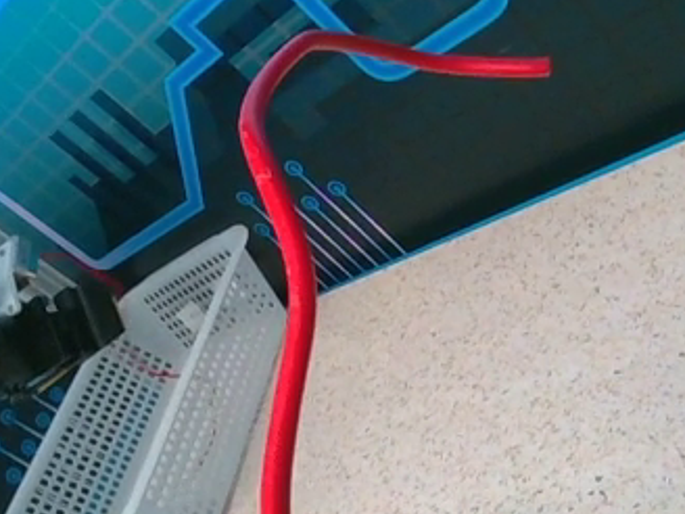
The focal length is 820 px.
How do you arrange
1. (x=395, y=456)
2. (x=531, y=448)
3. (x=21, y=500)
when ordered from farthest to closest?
(x=21, y=500)
(x=395, y=456)
(x=531, y=448)

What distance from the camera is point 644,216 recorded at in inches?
22.31

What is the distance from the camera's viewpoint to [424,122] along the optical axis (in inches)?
26.25

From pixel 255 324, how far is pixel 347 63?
27.5 centimetres

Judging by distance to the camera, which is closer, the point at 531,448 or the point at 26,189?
the point at 531,448

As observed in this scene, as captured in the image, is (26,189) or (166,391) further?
(166,391)

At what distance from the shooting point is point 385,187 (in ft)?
2.405

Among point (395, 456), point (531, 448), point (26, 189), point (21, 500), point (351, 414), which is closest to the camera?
point (531, 448)

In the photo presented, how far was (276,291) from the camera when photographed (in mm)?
864

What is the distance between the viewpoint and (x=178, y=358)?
0.955 meters

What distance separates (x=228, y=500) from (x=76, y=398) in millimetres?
259

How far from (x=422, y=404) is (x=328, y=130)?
245mm

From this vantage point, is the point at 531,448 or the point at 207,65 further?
the point at 207,65

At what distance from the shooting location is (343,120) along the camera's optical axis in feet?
2.252

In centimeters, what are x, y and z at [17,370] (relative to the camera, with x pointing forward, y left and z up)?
(63.1, 25.9, -9.1)

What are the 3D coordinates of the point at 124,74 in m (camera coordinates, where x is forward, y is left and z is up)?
(0.711, 0.194, 0.162)

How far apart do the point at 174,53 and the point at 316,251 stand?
24.8cm

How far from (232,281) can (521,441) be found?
34.2 centimetres

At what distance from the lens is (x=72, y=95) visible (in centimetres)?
74.8

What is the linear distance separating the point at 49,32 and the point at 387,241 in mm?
360

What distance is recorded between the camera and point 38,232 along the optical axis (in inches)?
36.77

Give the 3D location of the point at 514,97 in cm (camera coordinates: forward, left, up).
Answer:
(62.9, -12.8, 12.0)

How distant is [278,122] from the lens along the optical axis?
0.707 meters
